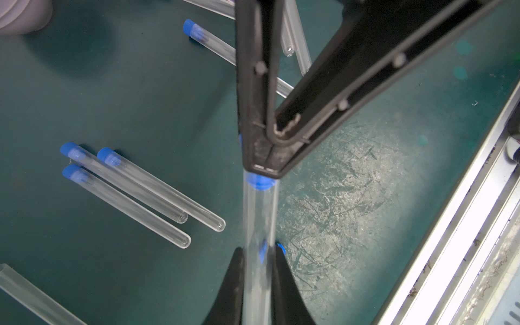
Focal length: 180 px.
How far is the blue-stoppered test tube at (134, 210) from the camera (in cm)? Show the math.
Physical size ≈ 16.4 cm
Edge pixels: (65, 167), (189, 244)
Size in the image = √((189 − 65)² + (244 − 167)²) = 146 px
Distance = focal length × physical size / size in the image = 180 × 16.4 / 146 = 20.2 cm
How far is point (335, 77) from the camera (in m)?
0.055
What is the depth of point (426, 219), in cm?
19.7
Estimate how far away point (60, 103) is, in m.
0.214
